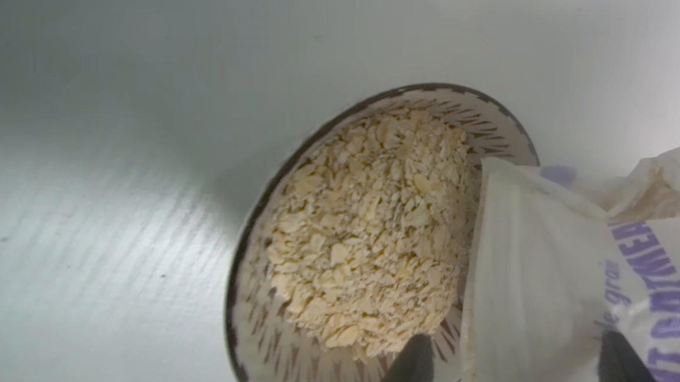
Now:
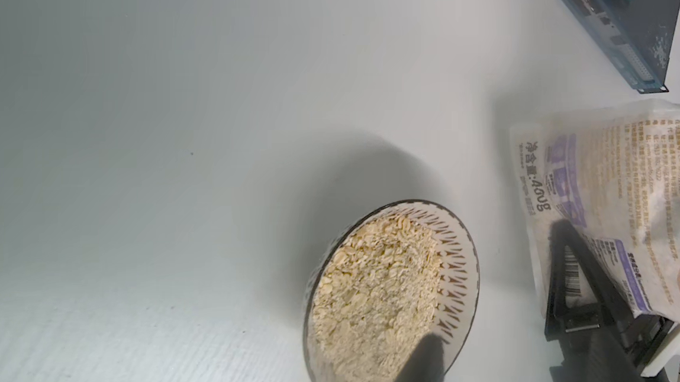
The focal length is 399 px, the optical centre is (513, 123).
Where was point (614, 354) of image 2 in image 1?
on the gripper
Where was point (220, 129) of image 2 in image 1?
out of view
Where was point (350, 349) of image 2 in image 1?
[340, 319]
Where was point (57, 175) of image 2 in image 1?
out of view
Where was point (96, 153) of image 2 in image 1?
out of view
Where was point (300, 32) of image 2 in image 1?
out of view
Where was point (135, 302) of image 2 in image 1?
out of view
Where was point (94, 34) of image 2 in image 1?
out of view
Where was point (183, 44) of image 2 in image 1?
out of view
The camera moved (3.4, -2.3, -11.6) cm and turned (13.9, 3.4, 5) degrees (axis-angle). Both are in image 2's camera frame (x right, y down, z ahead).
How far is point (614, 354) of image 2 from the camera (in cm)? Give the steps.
In image 1: it moves with the camera, so can't triangulate
Depth by eye ≈ 8.4 cm
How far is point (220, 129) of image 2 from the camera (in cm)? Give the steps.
In image 1: out of view, so can't triangulate
Depth by eye ≈ 22.0 cm
